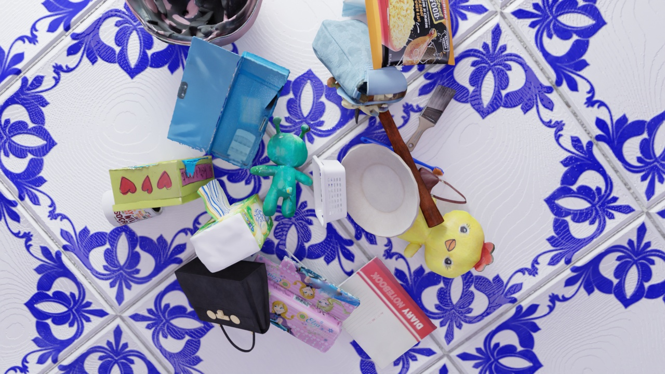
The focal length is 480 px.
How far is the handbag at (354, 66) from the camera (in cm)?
87.6
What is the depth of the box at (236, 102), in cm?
87.9
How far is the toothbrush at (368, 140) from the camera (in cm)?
95.4
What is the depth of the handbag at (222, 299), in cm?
95.4
